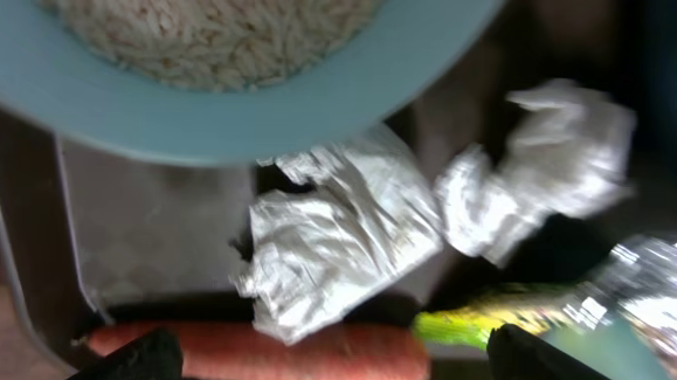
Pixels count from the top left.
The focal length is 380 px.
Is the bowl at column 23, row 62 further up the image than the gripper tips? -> Yes
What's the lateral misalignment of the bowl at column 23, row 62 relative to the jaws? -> Left: 0.06 meters
